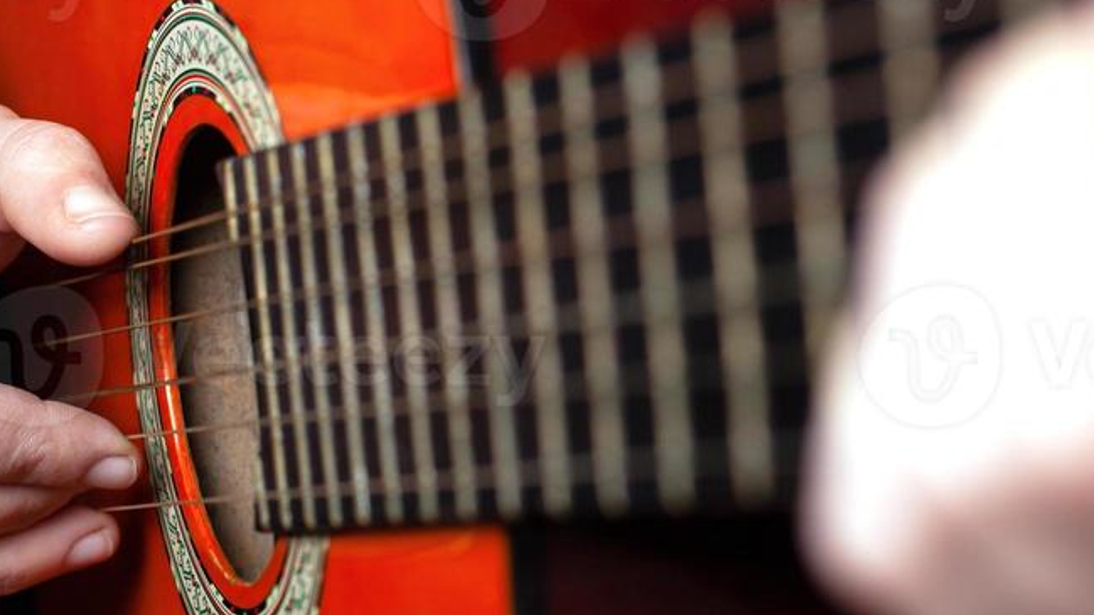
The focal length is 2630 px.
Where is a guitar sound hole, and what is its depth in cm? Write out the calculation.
Location: (218, 354)
Endpoints: (193, 137), (238, 577)
Span in pixels = √((238 − 193)² + (577 − 137)²) = 442 px
Actual span ≈ 7.4 cm
Depth = focal length × actual span ÷ span in pixels = 2630 × 7.4 ÷ 442 = 44.0 cm
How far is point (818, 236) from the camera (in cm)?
28.1
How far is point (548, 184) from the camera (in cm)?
31.6
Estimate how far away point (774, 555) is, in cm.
35.5
